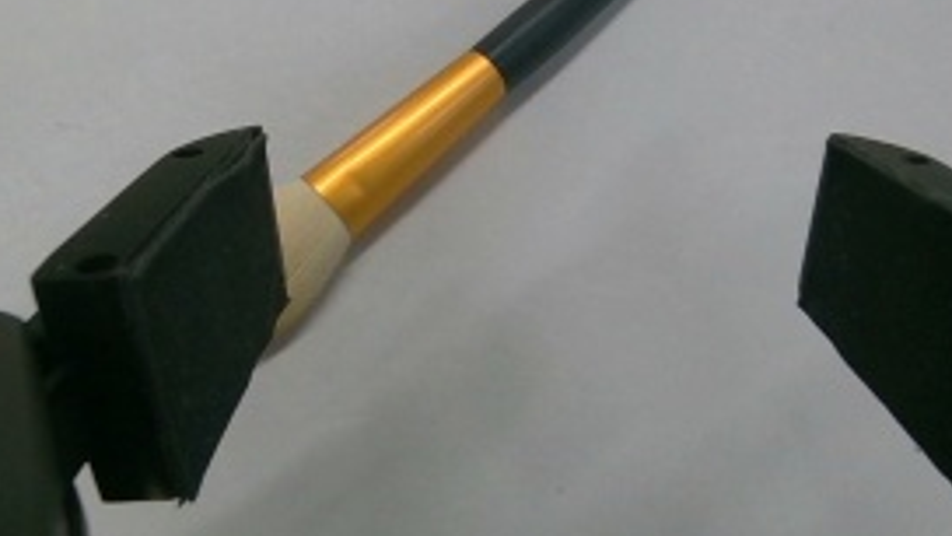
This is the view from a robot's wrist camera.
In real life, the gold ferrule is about 4 centimeters long.
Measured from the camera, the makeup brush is 15 centimeters away.
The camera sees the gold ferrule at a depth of 15 centimeters.
